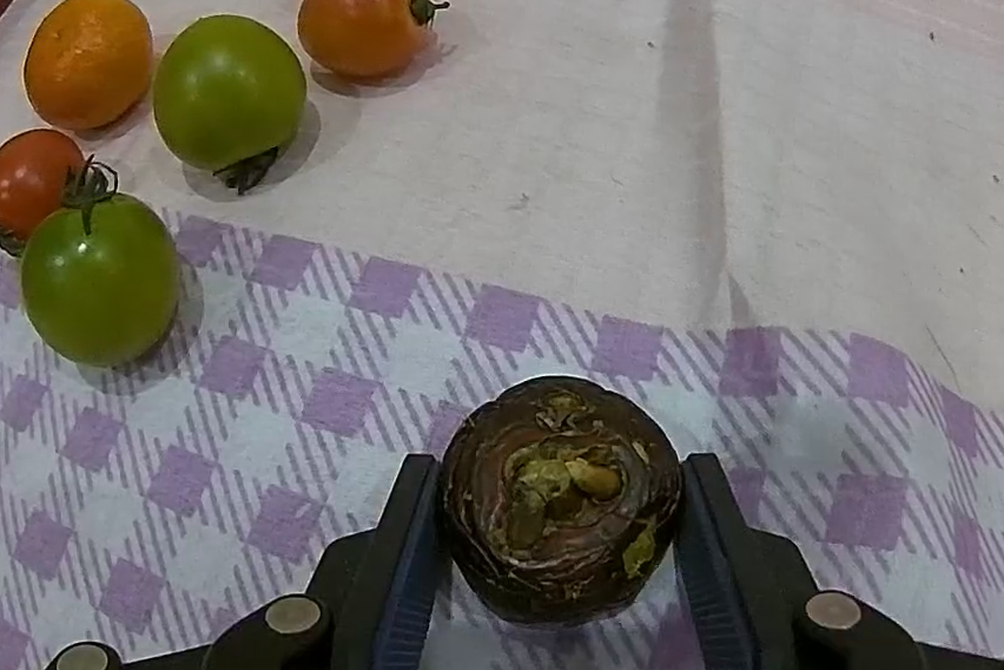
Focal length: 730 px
If the robot picked up the dark fruit at (559, 497), it would carry it to the tangerine at (87, 60) by moving it to the left in the frame.
the depth move for the dark fruit at (559, 497) to reach the tangerine at (87, 60), relative to the camera, is farther
For the tangerine at (87, 60) versus the dark fruit at (559, 497) in the camera frame, the vertical direction is up.
